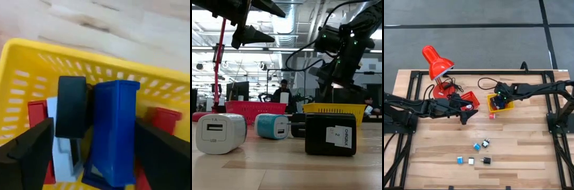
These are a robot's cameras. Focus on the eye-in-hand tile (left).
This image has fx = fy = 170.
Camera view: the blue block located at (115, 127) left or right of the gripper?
Right
